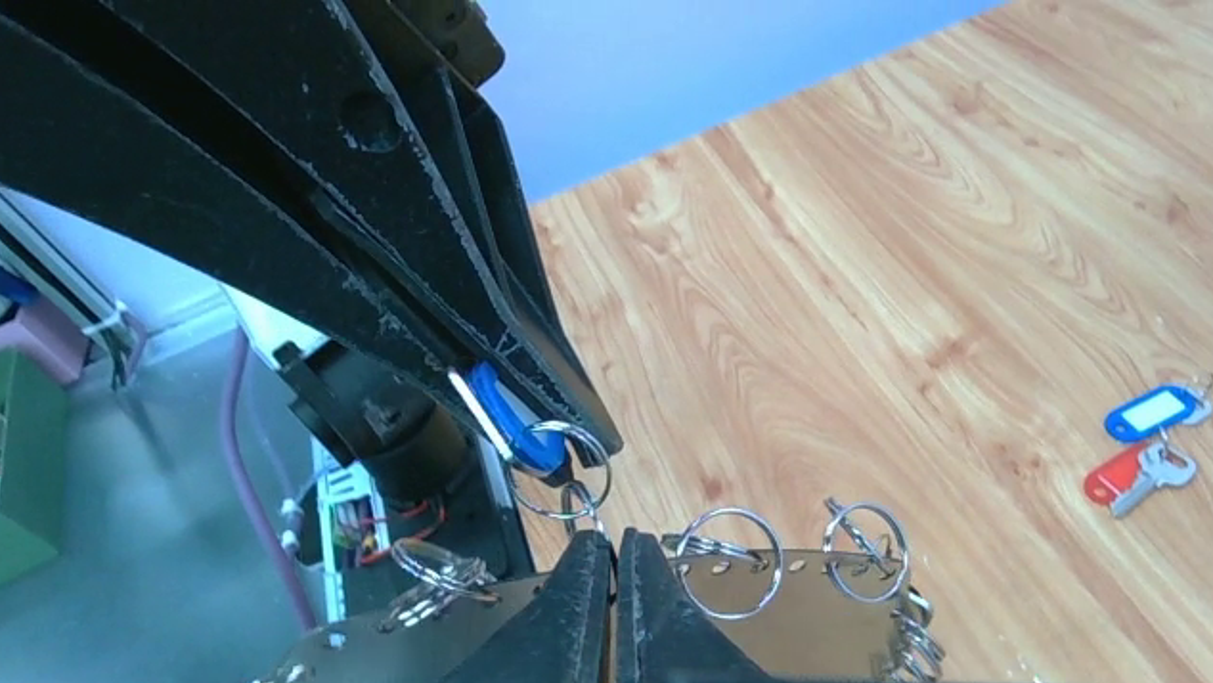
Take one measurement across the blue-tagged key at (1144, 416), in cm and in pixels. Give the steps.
Physical size ≈ 5.1 cm
Opposite edges: (1110, 432), (1195, 393)
Apparent size = √((1195 - 1110)² + (432 - 393)²) = 94 px
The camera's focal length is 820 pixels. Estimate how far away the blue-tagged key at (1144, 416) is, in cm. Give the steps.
Depth = focal length × physical size / apparent size = 820 × 5.1 / 94 = 44.5 cm
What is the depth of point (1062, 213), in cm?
54.5
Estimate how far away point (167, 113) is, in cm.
10.3
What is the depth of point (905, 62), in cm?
69.0
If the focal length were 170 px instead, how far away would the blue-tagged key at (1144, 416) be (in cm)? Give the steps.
Depth = focal length × physical size / apparent size = 170 × 5.1 / 94 = 9.2 cm
